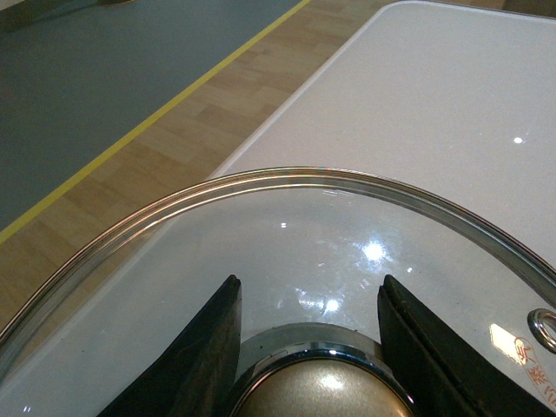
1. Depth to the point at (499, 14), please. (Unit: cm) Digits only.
42.1
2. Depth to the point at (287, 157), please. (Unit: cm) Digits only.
29.4
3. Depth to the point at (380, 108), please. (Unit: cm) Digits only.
32.8
